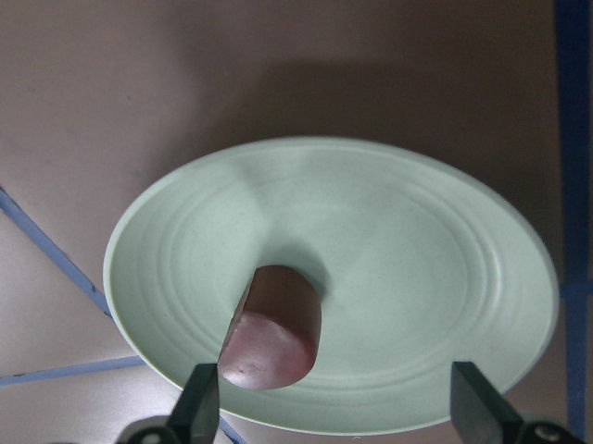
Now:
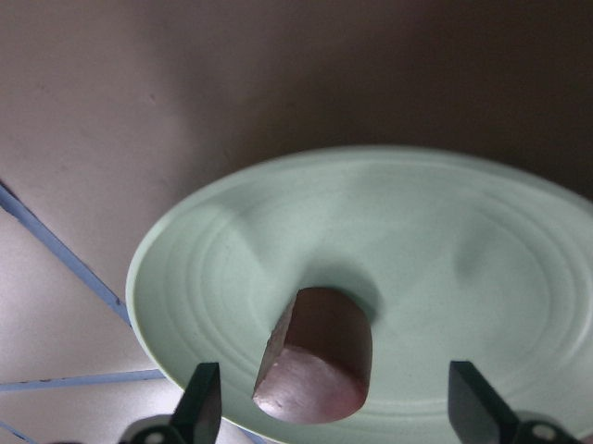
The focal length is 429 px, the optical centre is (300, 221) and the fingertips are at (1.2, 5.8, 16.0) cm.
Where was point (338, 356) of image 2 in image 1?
[289, 319]
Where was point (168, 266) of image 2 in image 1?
[140, 250]
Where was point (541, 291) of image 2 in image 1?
[459, 264]
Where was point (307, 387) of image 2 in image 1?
[263, 349]
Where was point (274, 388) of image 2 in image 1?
[236, 354]
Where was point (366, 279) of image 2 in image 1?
[314, 258]
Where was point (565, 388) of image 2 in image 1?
[487, 351]
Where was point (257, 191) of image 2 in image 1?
[218, 179]
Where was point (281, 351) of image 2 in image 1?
[240, 317]
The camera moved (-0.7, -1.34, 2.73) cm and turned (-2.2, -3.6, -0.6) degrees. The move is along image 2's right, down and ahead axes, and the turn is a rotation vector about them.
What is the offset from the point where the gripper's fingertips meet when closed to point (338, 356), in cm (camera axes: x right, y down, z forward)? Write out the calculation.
In image 1: (289, 319)
Lens distortion: small
Corrected for the turn = (289, 319) rotated by (2.2, 3.6, 0.6) degrees = (315, 302)
Disparity in y = 302 - 356 = -54 px
Pixels from centre = 302 - 221 = 81 px
Depth = (focal length × move down - pixels from centre × move ahead) / disparity = (429 × (-1.34) - 81 × 2.73) / (-54) = (-574.86 - 221.13) / (-54) = -795.99 / (-54) = 14.7 cm
Right of the camera = (x - centre x) × depth / focal length = (338 - 300) × 14.7 / 429 = 1.3 cm
Down from the camera = (y - centre y) × depth / focal length = (356 - 221) × 14.7 / 429 = 4.6 cm
Offset = (right, down, depth) - fingertips = (1.3, 4.6, 14.7) - (1.2, 5.8, 16.0) = (0.1, -1.2, -1.3) cm
Is that point where the fingertips would close? maybe
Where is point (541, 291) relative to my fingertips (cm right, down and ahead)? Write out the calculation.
In image 1: (459, 264)
Lens distortion: small
Corrected for the turn = (459, 264) rotated by (2.2, 3.6, 0.6) degrees = (489, 250)
Disparity in x = 489 - 541 = -52 px
Pixels from centre = 489 - 300 = 189 px
Depth = (focal length × move right - pixels from centre × move ahead) / disparity = (429 × (-0.7) - 189 × 2.73) / (-52) = (-300.3 - 515.97) / (-52) = -816.27 / (-52) = 15.7 cm
Right of the camera = (x - centre x) × depth / focal length = (541 - 300) × 15.7 / 429 = 8.8 cm
Down from the camera = (y - centre y) × depth / focal length = (291 - 221) × 15.7 / 429 = 2.6 cm
Offset = (right, down, depth) - fingertips = (8.8, 2.6, 15.7) - (1.2, 5.8, 16.0) = (7.6, -3.2, -0.3) cm
Is that point where the fingertips would close? no
